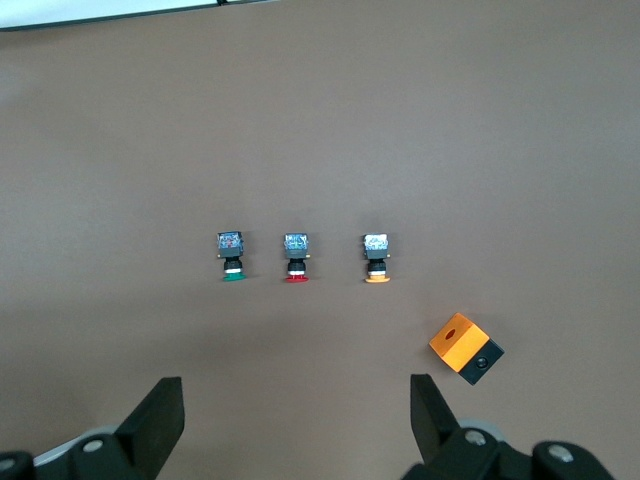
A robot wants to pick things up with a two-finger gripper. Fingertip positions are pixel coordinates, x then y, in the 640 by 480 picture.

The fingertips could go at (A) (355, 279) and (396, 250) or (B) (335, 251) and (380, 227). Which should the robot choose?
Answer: A

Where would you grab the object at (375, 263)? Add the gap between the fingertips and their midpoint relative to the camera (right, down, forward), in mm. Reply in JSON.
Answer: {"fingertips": [[358, 257], [391, 257]], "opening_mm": 53, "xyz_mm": [87, 26, 634]}

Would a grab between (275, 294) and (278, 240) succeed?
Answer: No

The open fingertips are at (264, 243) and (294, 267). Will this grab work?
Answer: No

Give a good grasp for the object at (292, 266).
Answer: [[282, 256], [314, 256]]

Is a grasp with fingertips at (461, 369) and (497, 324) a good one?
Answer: No

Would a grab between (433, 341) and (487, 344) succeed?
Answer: No

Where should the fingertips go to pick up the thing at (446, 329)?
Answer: [[443, 365], [493, 335]]

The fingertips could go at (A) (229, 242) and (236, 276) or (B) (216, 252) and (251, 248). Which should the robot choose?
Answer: B

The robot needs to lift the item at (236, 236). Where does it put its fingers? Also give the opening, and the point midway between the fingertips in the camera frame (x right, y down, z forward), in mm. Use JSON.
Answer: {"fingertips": [[215, 256], [252, 253]], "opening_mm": 60, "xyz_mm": [-145, 22, 636]}

